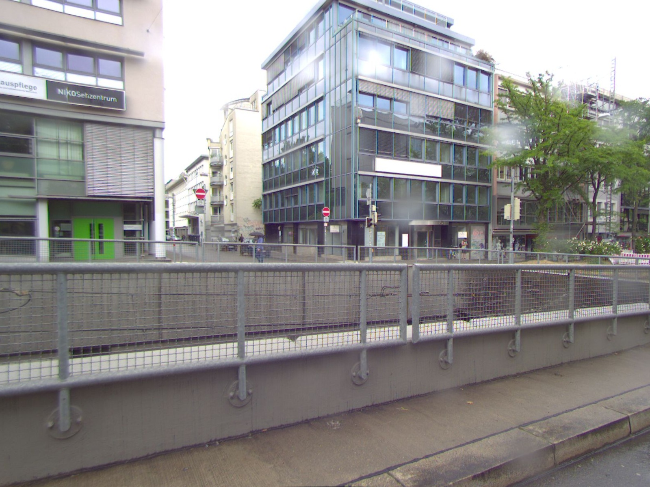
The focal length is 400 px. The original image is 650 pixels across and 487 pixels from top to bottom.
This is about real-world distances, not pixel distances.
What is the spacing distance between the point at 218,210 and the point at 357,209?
3792 cm

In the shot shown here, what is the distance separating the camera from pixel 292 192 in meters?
36.1

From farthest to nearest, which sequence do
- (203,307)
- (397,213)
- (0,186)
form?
(397,213) > (0,186) > (203,307)

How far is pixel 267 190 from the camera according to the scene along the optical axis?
4108 centimetres

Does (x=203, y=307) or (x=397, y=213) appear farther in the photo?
(x=397, y=213)

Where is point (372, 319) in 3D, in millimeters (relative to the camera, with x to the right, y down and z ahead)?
(1588, 2454, 13254)

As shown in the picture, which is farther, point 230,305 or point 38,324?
point 230,305

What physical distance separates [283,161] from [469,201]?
55.4 ft

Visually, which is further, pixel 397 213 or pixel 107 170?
pixel 397 213

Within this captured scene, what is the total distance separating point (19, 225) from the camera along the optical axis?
18.5 m

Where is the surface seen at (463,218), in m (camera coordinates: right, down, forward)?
(11.86, -2.00, 34.03)

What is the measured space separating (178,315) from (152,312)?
0.61 meters

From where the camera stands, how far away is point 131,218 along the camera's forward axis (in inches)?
864

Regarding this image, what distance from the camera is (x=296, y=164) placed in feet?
113

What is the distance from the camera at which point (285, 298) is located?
11633mm

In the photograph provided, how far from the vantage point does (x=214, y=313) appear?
10574mm

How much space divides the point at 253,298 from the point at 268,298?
0.45 metres

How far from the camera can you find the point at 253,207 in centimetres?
5427

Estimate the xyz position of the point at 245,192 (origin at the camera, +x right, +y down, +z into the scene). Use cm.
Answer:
(-1055, -657, 5380)

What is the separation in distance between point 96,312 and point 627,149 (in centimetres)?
3373

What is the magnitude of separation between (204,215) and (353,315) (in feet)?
209

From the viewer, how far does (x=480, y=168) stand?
34.2 meters

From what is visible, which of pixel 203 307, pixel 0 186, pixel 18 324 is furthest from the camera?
pixel 0 186
